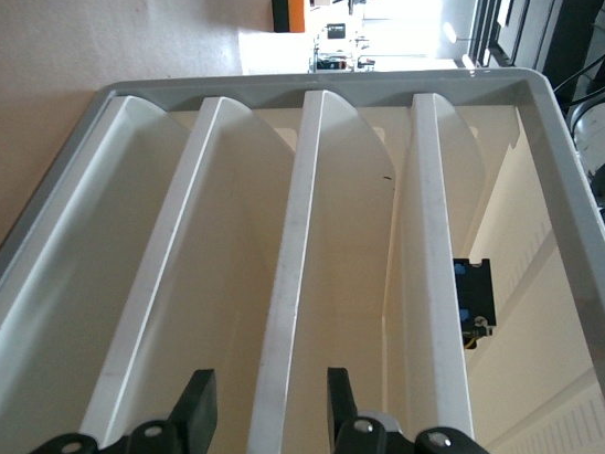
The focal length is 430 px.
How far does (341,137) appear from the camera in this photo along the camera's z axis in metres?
0.275

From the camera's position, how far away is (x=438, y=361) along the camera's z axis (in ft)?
0.529

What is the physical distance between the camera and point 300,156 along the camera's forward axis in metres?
0.231

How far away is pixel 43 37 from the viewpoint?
0.242m

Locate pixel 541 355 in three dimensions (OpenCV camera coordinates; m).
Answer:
(0.125, 0.067, 0.223)

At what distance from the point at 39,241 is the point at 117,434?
0.114 m

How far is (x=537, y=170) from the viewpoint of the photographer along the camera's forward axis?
0.776ft

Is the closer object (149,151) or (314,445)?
(314,445)

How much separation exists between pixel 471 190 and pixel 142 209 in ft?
0.753

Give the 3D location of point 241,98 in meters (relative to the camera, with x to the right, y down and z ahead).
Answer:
(-0.040, -0.084, 0.282)

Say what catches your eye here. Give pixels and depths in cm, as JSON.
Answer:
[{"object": "black handle notch", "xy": [473, 304], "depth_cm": 19.8}]

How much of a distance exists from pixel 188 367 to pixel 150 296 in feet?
0.171

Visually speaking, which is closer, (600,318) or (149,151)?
(600,318)

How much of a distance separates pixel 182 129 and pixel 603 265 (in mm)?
255

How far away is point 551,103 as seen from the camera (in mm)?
243

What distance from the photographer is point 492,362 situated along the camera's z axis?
28.4 cm

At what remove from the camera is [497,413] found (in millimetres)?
271

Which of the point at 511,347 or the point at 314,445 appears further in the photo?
the point at 511,347
